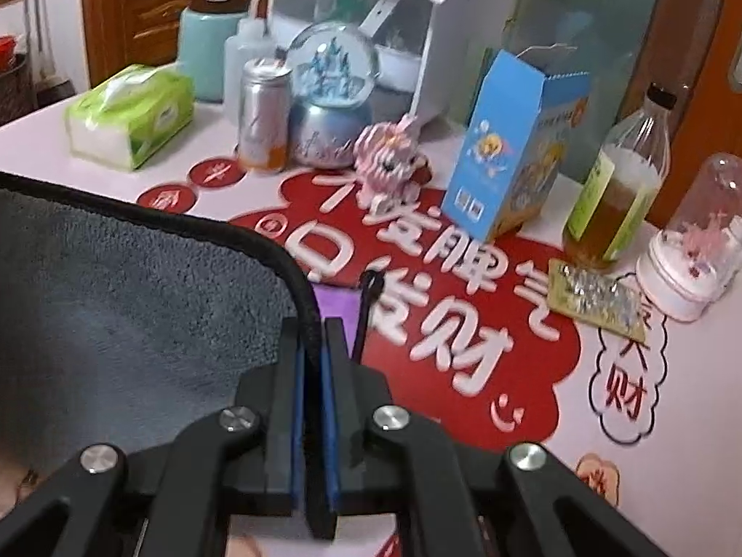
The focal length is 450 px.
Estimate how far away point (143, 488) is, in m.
0.061
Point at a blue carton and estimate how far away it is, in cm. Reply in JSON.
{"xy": [527, 111], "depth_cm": 32.7}
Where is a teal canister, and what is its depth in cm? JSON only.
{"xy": [212, 16], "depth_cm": 51.7}
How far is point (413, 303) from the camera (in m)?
0.352
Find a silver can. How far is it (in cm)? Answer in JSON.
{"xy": [265, 98], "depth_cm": 41.8}
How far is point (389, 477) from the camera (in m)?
0.066
